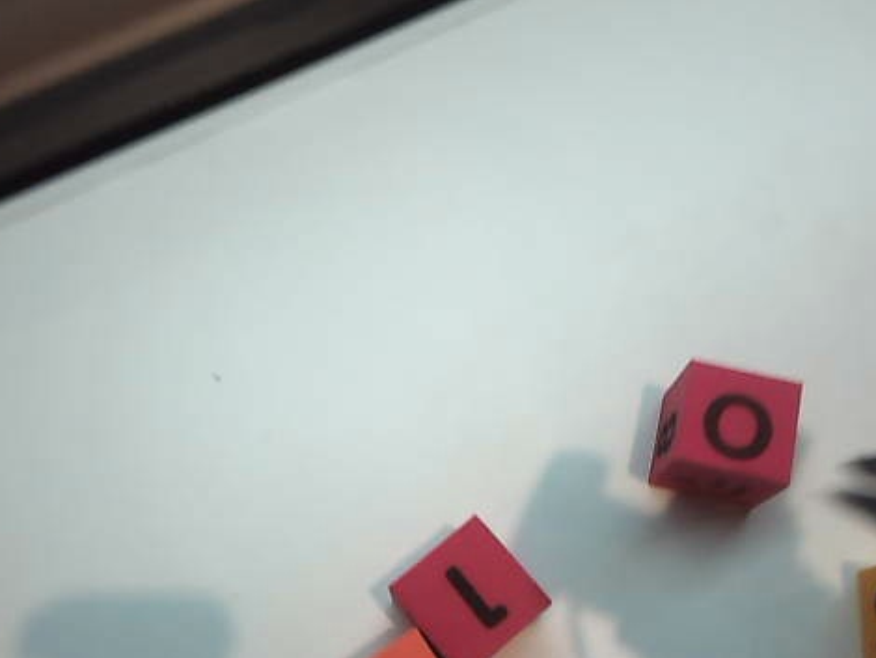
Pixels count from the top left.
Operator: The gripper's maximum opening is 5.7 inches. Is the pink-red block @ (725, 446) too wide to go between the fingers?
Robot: no
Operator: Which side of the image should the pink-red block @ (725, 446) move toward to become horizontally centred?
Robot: left
